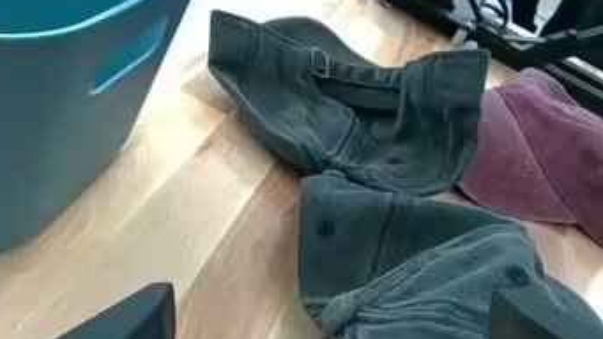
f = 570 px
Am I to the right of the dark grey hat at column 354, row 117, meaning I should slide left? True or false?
false
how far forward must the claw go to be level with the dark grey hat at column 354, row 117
The dark grey hat at column 354, row 117 is 0.339 m ahead.
